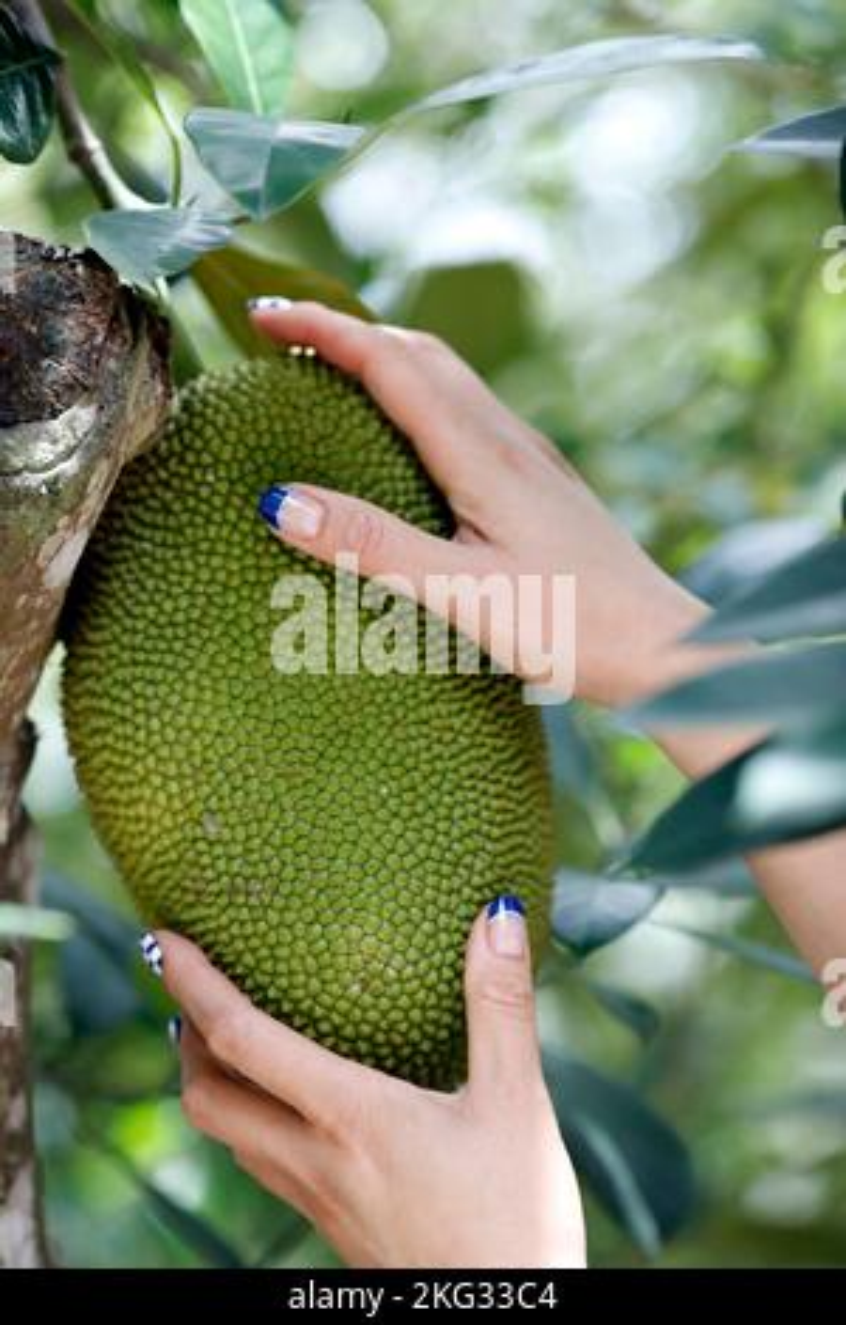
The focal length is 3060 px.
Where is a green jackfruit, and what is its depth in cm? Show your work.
Pixel: (303, 756)
Edges: (179, 401), (427, 1083)
Apparent span = √((427 − 179)² + (1083 − 401)²) = 726 px
Real span ≈ 22.4 cm
Depth = focal length × real span / apparent span = 3060 × 22.4 / 726 = 94.4 cm
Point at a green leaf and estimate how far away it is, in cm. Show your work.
Pixel: (587, 66)
Edges: (401, 114), (751, 43)
Apparent span = √((751 − 401)² + (114 − 43)²) = 357 px
Real span ≈ 10.8 cm
Depth = focal length × real span / apparent span = 3060 × 10.8 / 357 = 92.6 cm
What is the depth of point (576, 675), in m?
0.958
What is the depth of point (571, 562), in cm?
95.2
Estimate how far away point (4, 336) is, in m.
0.873
